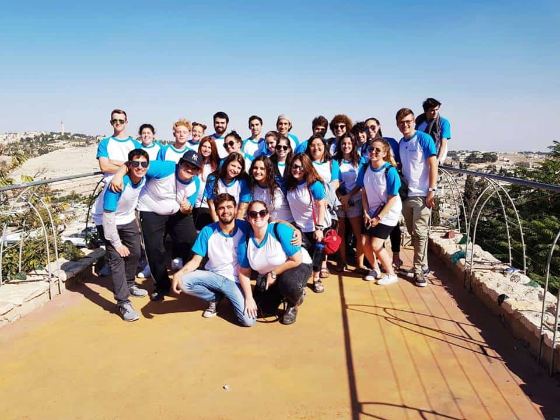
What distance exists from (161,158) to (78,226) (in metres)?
9.93

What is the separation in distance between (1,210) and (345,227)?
19.6 feet

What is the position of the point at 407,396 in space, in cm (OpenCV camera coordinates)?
(90, 132, 272)

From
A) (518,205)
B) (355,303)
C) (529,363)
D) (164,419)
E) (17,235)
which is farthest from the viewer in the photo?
(518,205)

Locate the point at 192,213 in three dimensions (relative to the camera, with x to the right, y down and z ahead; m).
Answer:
(-1.20, 0.04, 5.30)

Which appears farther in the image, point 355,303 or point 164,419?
point 355,303

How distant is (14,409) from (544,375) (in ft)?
12.7

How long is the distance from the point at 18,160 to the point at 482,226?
59.6ft

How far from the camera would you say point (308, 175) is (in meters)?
4.26

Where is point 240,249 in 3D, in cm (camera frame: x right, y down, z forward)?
(-39, 39, 381)

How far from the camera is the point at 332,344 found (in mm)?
3484

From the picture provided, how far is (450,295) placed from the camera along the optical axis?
4570 mm

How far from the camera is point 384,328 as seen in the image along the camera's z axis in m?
3.74

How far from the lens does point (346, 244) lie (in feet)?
19.3

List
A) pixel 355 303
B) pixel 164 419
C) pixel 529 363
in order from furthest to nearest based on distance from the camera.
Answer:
1. pixel 355 303
2. pixel 529 363
3. pixel 164 419

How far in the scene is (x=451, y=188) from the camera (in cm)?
594

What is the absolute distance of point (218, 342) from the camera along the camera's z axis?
11.6 feet

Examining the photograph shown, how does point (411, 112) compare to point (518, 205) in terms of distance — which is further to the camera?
point (518, 205)

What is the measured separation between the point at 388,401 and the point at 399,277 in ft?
8.60

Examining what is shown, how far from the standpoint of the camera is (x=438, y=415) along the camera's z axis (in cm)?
253

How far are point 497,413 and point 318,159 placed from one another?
3.03 meters

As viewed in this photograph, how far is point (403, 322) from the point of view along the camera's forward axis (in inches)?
152
